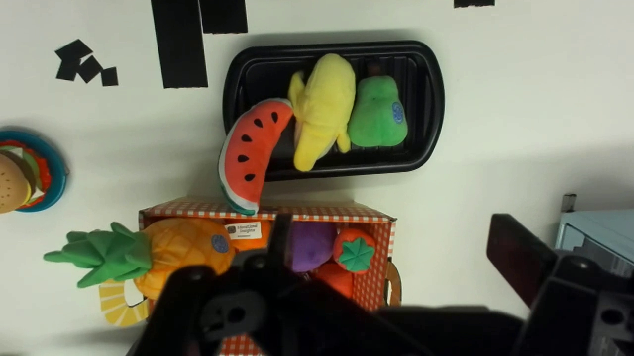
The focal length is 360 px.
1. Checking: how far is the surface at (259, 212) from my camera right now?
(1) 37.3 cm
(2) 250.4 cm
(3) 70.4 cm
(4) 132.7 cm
(1)
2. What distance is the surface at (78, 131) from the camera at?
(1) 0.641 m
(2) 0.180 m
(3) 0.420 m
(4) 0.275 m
(3)
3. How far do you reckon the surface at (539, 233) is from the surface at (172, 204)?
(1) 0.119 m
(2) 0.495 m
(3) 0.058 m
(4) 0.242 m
(2)
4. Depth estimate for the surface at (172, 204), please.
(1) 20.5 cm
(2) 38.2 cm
(2)
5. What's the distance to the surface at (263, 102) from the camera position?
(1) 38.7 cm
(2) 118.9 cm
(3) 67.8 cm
(1)
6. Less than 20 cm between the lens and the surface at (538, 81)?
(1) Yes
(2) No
(2)
